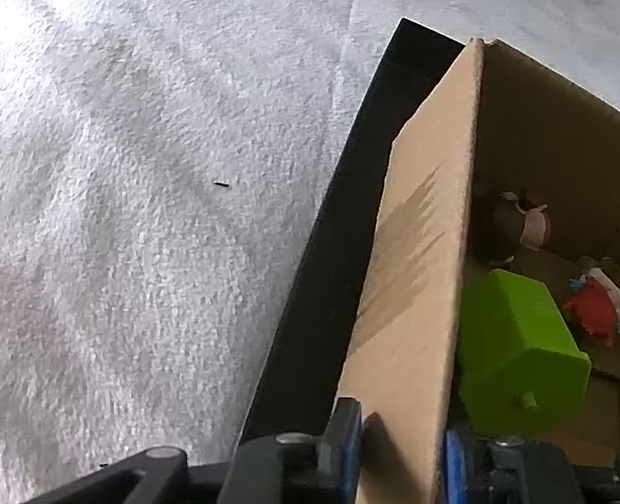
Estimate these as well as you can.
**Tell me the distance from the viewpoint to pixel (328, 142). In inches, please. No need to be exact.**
10 inches

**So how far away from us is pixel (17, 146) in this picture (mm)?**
213 millimetres

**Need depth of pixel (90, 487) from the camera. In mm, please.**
79 millimetres

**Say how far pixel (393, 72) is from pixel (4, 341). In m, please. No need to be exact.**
0.25 metres

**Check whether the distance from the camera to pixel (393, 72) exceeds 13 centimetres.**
yes

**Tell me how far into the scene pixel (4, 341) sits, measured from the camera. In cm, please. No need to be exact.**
17 centimetres

